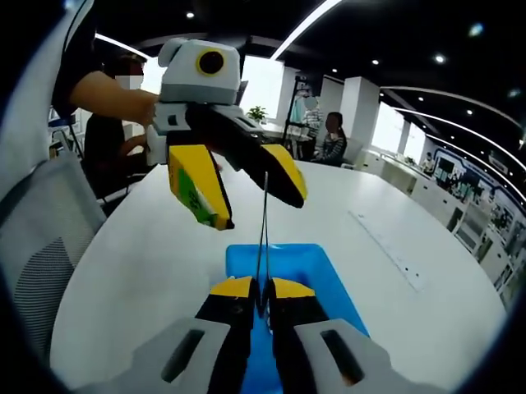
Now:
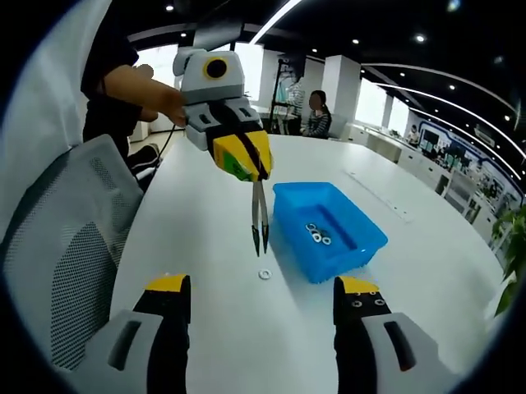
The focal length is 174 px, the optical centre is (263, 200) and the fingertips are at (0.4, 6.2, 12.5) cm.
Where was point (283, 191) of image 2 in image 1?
[239, 257]
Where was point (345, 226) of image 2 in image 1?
[327, 311]
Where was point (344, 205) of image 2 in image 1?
[330, 283]
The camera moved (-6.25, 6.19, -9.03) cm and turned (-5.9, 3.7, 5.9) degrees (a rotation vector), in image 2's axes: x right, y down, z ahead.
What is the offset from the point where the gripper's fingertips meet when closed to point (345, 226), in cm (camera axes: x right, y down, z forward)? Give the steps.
Match in image 1: (327, 311)
Lens distortion: too large to triangulate
Depth by eye: about 27.1 cm
Right of the camera: about 13.9 cm
Down from the camera: about 4.4 cm
Offset = (right, down, depth) - fingertips = (13.9, 4.4, 27.1) - (0.4, 6.2, 12.5) = (13.5, -1.8, 14.6) cm
Between the fingers? no
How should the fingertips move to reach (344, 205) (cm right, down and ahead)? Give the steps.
Match in image 1: (330, 283)
Lens distortion: too large to triangulate
Depth by eye: about 27.5 cm
Right of the camera: about 13.8 cm
Down from the camera: about 0.9 cm
Offset = (right, down, depth) - fingertips = (13.8, 0.9, 27.5) - (0.4, 6.2, 12.5) = (13.4, -5.3, 15.0) cm
Between the fingers? no
